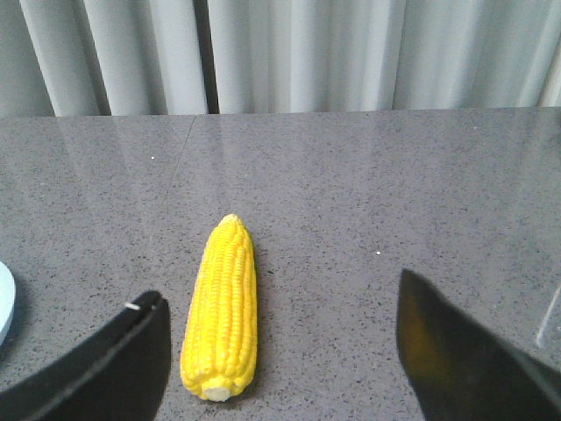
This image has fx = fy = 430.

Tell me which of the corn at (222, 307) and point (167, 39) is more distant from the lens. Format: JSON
{"answer": "point (167, 39)"}
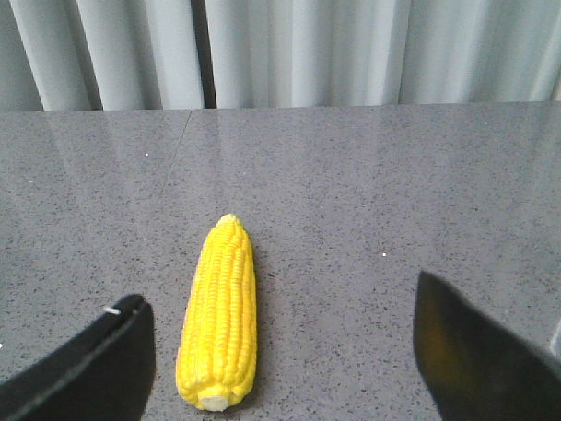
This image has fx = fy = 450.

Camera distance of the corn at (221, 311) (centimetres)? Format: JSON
{"answer_cm": 30.5}
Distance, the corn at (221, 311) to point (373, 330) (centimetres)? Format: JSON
{"answer_cm": 12.1}
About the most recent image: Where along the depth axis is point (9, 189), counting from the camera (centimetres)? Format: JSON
{"answer_cm": 51.2}
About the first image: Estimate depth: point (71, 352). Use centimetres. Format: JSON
{"answer_cm": 8.3}
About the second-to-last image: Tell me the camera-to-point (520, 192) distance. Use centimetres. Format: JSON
{"answer_cm": 49.3}
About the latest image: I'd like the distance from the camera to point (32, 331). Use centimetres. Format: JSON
{"answer_cm": 35.2}
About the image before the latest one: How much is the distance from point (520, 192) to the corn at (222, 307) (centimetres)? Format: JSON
{"answer_cm": 37.5}
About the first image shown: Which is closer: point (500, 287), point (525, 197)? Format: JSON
{"answer": "point (500, 287)"}
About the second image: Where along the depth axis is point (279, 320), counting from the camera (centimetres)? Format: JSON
{"answer_cm": 35.7}
